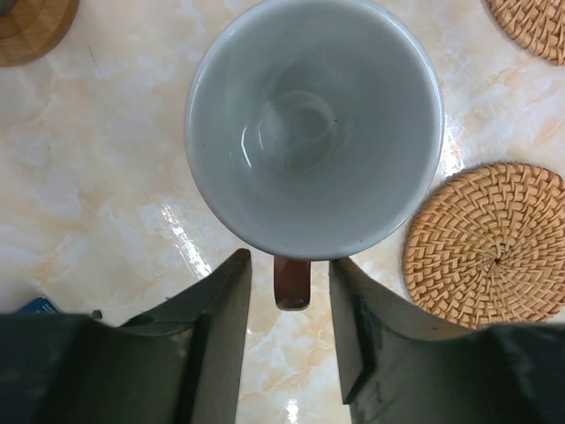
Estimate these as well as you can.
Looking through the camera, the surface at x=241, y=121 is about 11.2 centimeters away.
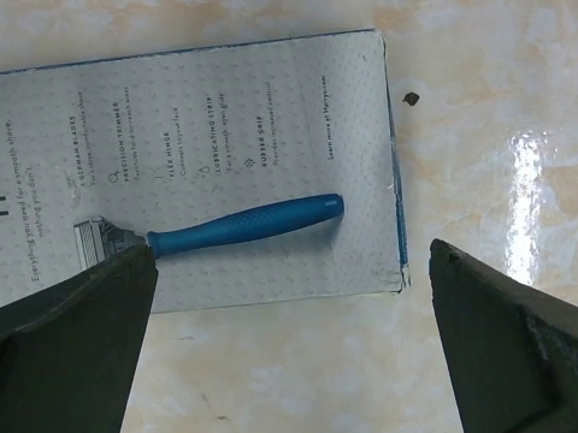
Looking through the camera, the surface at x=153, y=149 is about 19.8 centimeters away.
